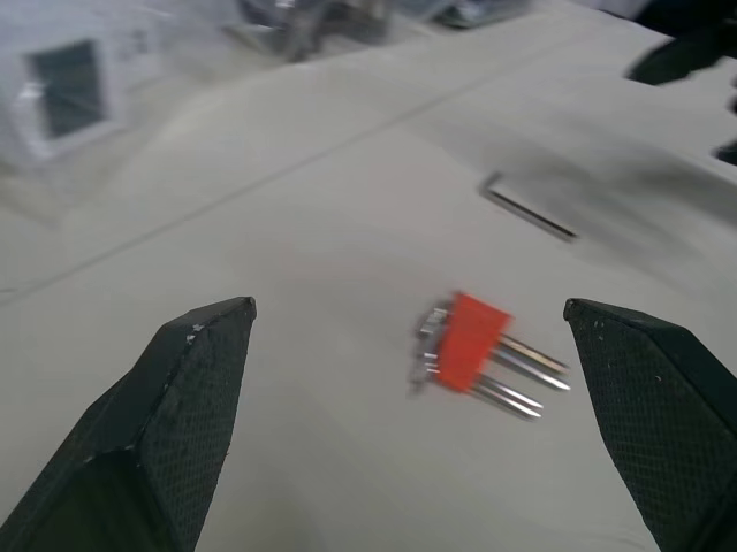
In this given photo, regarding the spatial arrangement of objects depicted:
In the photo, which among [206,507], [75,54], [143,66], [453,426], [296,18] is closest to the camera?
[206,507]

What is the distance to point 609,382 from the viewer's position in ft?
0.275

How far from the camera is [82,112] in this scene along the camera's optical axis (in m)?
0.236

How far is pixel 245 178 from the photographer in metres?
0.257

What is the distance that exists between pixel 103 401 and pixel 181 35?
1.052 ft

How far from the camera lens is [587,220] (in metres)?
0.287

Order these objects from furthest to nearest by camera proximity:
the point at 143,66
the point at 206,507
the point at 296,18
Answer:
the point at 296,18, the point at 143,66, the point at 206,507

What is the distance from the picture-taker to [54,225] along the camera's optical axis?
0.209m

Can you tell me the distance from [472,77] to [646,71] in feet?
0.563

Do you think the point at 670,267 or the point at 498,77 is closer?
the point at 670,267

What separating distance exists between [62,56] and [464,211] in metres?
0.225

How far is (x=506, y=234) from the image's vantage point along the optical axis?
0.263 metres

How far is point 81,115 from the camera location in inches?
9.29

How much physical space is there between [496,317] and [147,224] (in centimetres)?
17.4

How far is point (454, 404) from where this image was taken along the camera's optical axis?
181 mm

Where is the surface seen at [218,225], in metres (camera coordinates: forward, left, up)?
(0.228, 0.076, 0.027)

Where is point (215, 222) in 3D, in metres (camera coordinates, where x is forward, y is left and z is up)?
(0.229, 0.077, 0.029)

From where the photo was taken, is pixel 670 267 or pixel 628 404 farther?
pixel 670 267

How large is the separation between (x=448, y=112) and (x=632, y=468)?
0.326m

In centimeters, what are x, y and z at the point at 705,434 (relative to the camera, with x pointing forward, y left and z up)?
(6.0, -4.5, -2.1)

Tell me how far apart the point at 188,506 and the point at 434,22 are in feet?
1.705

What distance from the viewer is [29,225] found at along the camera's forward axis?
0.207m

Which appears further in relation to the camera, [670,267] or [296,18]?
[296,18]
